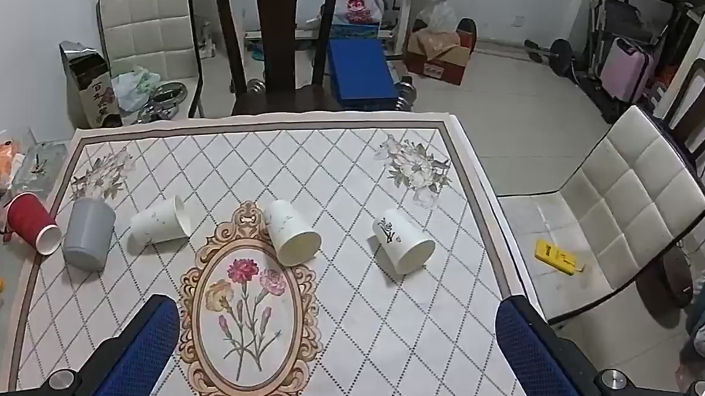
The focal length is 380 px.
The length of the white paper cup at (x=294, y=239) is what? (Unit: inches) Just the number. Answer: 4.1
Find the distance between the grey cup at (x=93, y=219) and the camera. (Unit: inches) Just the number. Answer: 20.4
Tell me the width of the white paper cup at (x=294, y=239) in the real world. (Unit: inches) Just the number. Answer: 2.4
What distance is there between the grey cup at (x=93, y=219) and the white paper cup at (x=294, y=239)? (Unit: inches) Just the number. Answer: 13.2
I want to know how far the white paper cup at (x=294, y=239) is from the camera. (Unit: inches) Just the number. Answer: 21.1
